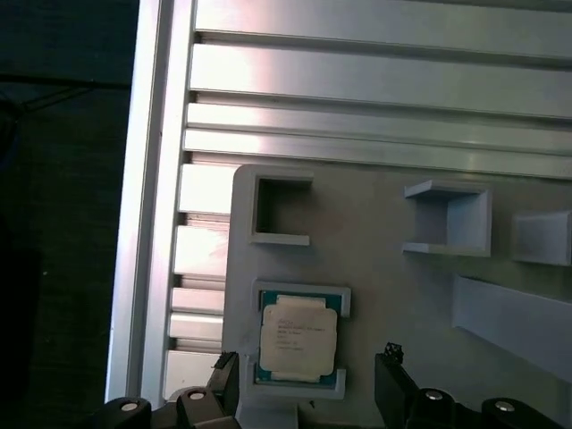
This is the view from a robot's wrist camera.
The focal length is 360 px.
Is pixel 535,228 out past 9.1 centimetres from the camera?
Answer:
Yes
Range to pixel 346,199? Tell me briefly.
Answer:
22.2 centimetres or so.
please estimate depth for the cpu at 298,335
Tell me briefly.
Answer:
Approximately 20.3 centimetres.
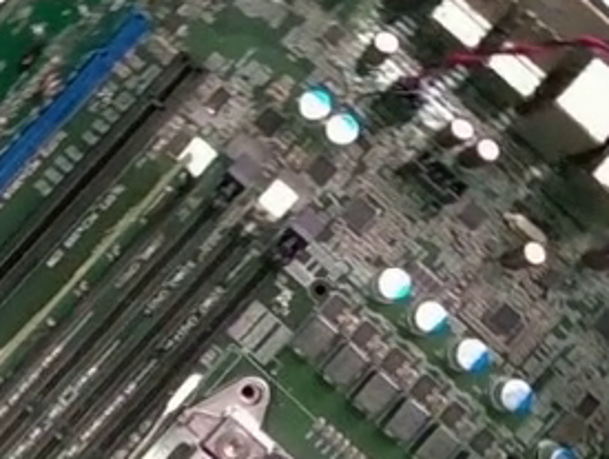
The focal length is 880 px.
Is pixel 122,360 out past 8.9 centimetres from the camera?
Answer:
Yes
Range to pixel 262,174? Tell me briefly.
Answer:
22.0 centimetres or so.
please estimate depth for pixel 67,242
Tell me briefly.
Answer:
Approximately 22.2 centimetres.
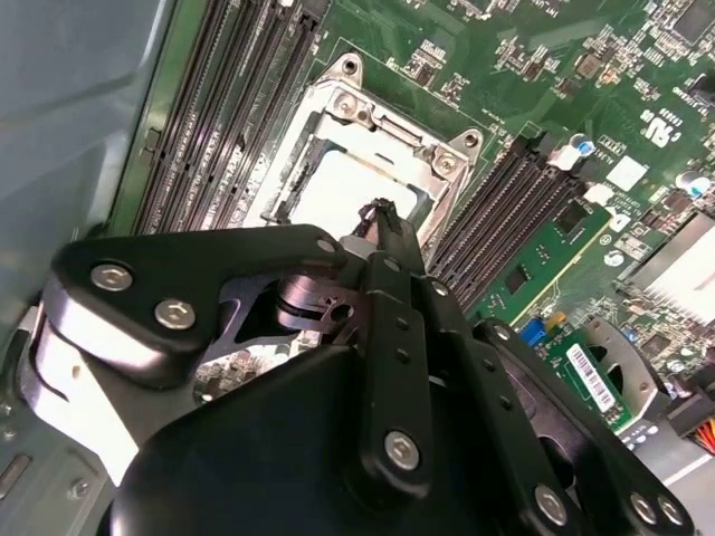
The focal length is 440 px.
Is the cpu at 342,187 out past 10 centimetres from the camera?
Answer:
Yes
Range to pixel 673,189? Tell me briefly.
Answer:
19.0 centimetres or so.
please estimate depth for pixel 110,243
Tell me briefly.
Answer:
Approximately 8.0 centimetres.
